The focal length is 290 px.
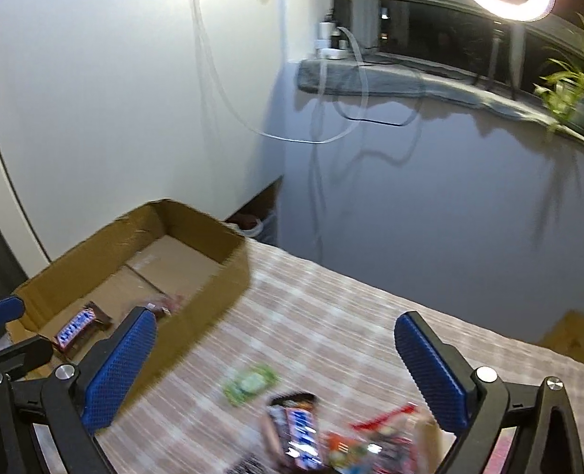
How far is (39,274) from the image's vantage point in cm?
23.3

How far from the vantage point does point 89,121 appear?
0.287 meters

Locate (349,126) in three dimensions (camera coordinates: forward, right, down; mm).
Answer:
(642, 139, -259)

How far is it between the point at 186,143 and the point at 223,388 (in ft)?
1.318

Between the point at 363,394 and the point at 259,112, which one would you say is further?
the point at 259,112

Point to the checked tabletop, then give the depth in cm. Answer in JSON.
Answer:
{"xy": [342, 308], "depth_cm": 30.3}

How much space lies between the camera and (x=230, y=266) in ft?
0.879

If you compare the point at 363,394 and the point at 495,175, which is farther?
the point at 495,175

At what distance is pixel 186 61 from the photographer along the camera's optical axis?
388mm

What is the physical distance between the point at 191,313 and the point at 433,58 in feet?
4.540

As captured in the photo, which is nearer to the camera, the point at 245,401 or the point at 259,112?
the point at 245,401

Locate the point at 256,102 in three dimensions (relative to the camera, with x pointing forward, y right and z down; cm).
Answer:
(59.1, -7.7, -30.0)

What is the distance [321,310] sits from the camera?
299mm

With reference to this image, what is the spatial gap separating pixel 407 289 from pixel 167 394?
748 millimetres

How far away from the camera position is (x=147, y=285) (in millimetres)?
310

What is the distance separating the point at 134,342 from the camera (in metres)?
0.084

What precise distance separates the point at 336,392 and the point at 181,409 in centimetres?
13.7

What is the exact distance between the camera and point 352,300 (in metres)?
0.310
